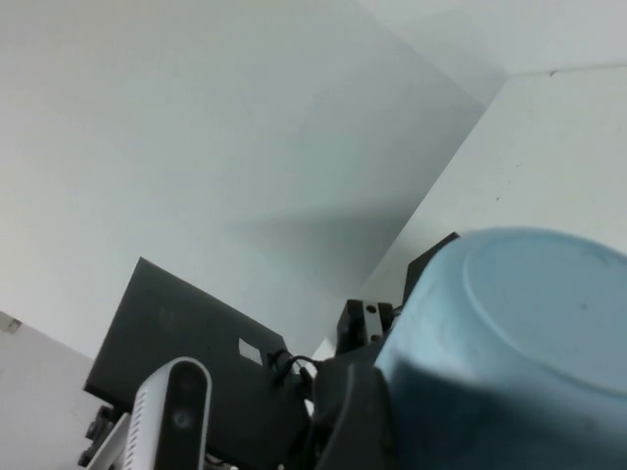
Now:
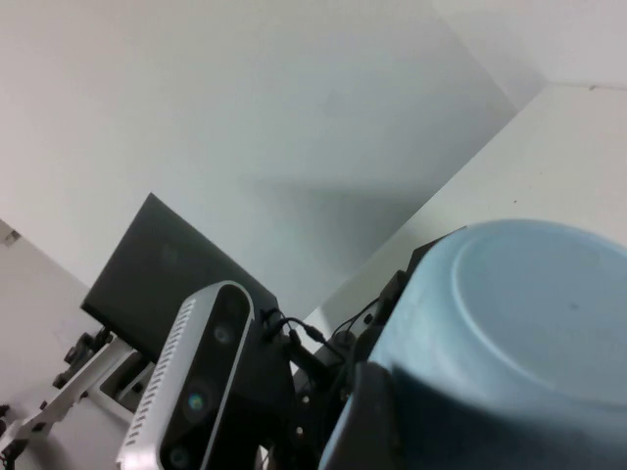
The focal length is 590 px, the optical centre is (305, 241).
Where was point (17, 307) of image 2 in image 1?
[29, 393]
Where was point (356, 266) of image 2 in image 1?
[357, 289]
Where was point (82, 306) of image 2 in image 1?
[85, 388]
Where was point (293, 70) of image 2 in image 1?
[257, 110]
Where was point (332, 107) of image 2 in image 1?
[303, 138]
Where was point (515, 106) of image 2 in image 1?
[482, 103]
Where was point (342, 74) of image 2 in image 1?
[306, 105]
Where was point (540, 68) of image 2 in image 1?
[497, 62]
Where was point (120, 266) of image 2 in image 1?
[118, 338]
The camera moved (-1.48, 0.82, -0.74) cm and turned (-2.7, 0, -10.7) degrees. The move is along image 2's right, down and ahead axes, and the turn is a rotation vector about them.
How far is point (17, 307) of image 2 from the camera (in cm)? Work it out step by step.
Same point in image 1: (29, 393)
Lens distortion: small
Without the rotation = (29, 393) rotated by (2.7, 0, 10.7) degrees = (11, 311)
Shift in x = 11 − 17 = -6 px, too small to triangulate
Depth by eye ≈ 195.1 cm
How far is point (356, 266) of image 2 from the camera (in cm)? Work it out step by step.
Same point in image 1: (357, 289)
Lens distortion: small
Without the rotation = (357, 289) rotated by (2.7, 0, 10.7) degrees = (350, 270)
Shift in x = 350 − 356 = -6 px, too small to triangulate
Depth by eye ≈ 128.3 cm
